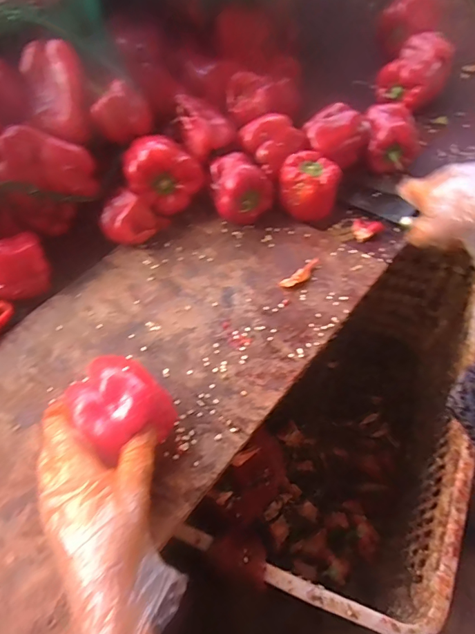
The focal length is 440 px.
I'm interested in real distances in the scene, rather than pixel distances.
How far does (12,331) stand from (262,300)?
0.966 feet

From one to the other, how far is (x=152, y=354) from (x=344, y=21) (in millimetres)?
847

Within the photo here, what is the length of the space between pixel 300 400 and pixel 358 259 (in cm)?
35.0

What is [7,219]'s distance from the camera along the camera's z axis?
0.568 meters

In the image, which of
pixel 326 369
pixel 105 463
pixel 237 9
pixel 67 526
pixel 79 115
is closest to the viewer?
pixel 67 526

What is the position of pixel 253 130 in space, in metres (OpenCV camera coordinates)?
(0.022, -0.252, 0.591)

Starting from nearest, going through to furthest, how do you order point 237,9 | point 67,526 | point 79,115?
point 67,526
point 79,115
point 237,9

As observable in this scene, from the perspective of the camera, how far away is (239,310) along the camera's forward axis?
519 millimetres

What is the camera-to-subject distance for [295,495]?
0.727 metres

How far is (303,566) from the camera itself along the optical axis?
2.136ft

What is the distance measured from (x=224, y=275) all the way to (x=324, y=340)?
15.0 cm

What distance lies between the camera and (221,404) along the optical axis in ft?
1.485

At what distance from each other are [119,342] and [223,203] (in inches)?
8.74

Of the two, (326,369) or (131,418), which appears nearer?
(131,418)

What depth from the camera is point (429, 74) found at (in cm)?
69.0

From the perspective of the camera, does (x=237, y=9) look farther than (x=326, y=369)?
No

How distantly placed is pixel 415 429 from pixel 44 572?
577mm

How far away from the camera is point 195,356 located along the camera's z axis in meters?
0.484

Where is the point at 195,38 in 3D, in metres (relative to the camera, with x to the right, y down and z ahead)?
(-0.068, -0.454, 0.713)

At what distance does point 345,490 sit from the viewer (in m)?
0.728

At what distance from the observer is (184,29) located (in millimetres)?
702

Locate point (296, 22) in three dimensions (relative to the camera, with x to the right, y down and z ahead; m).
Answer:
(0.114, -0.571, 0.848)

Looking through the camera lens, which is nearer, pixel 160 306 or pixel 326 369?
pixel 160 306
